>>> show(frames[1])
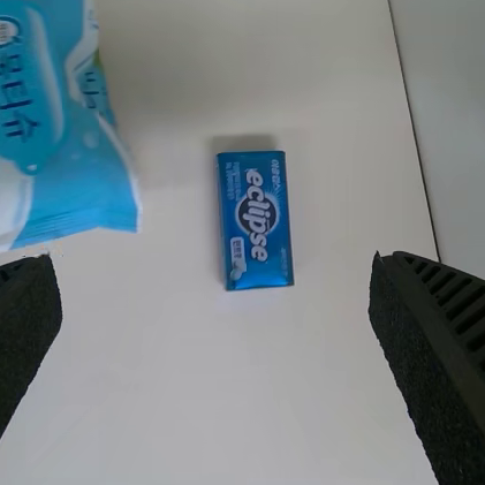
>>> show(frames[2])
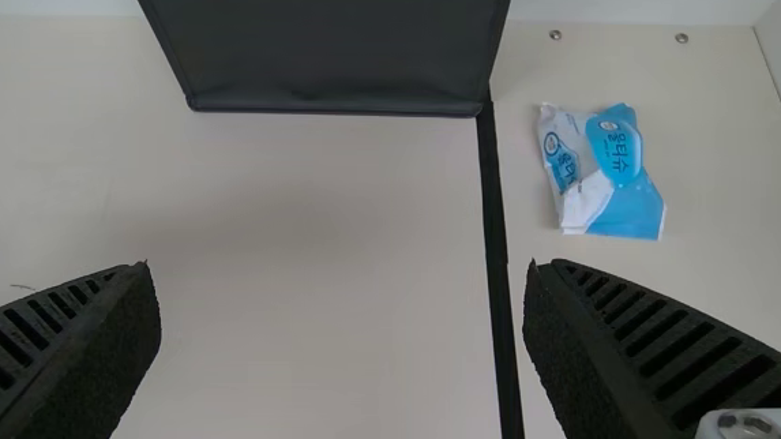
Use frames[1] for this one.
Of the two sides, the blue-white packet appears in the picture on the left.
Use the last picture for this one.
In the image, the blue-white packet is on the right.
